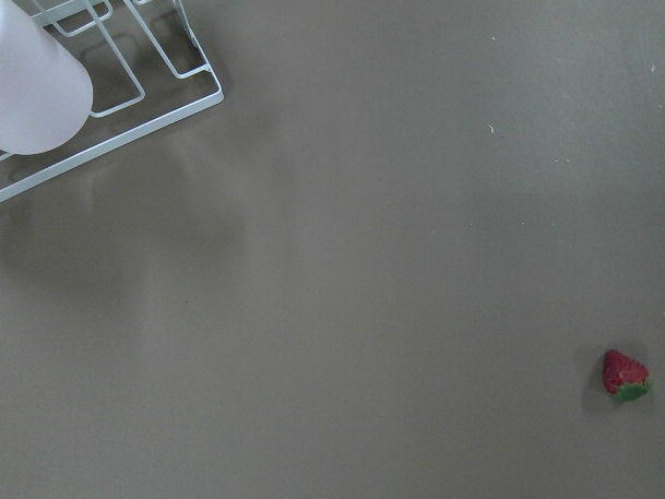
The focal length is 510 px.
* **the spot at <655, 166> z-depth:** 0.433 metres.
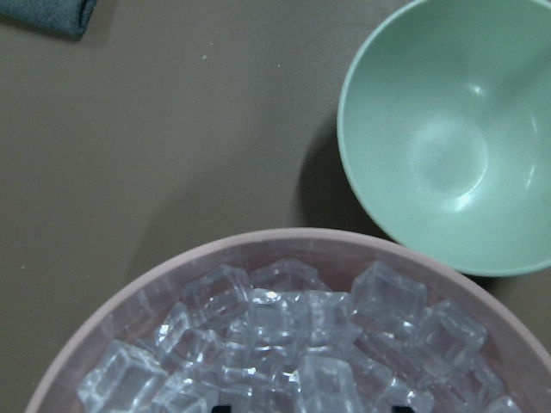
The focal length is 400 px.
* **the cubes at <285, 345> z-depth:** 0.163 metres.
